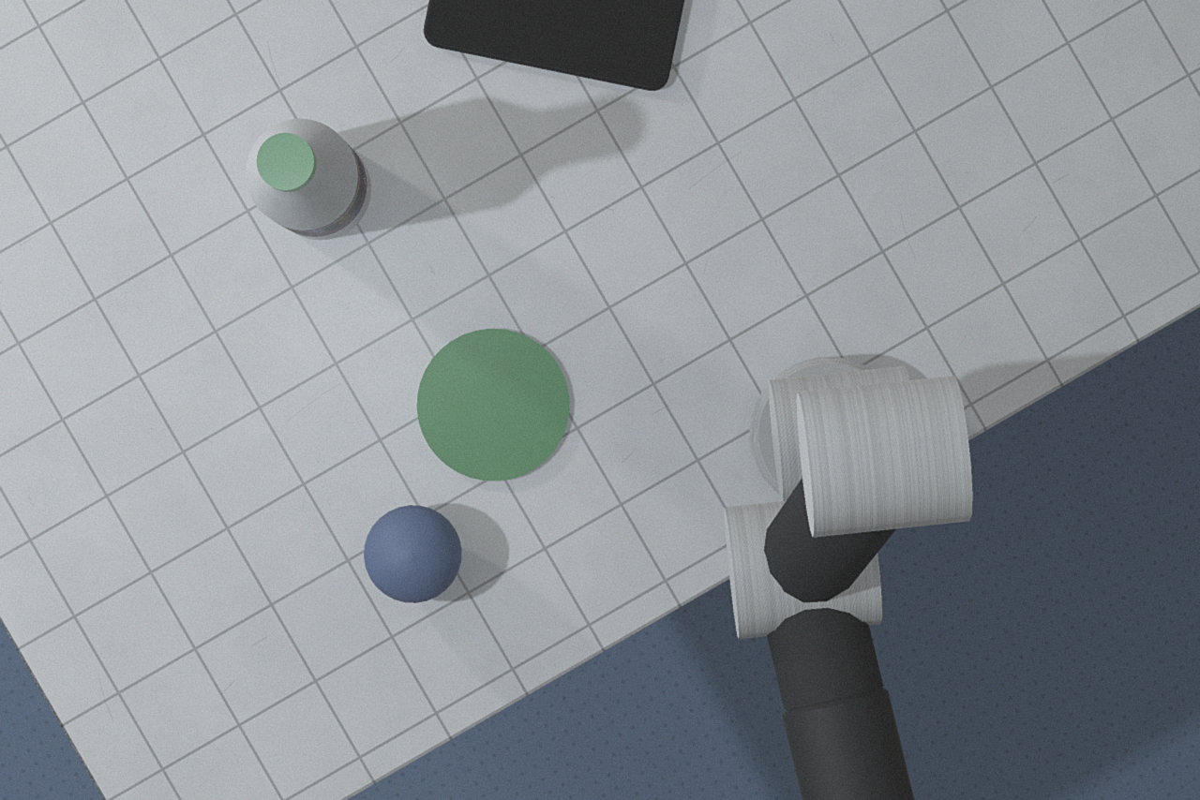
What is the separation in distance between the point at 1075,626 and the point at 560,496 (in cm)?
93.9

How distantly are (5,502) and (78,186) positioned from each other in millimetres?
190

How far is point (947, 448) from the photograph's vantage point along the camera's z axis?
1629mm

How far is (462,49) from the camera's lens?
2068 millimetres

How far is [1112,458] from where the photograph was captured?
2.908m

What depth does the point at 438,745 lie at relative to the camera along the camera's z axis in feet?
6.811

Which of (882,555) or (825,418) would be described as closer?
(825,418)

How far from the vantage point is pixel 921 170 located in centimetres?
207.6

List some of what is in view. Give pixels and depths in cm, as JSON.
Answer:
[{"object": "bottle", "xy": [307, 179], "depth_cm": 184.6}]

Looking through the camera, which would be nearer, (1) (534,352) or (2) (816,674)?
(2) (816,674)

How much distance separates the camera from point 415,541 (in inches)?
79.51

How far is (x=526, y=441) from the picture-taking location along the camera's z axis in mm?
2071

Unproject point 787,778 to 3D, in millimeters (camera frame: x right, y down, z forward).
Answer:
(154, 311, 2908)

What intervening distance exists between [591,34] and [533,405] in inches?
8.64

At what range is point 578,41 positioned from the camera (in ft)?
6.784

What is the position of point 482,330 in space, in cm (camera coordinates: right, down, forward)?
(-6.9, -4.1, 207.2)

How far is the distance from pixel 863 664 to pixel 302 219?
1.297 ft

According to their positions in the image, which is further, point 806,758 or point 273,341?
point 273,341
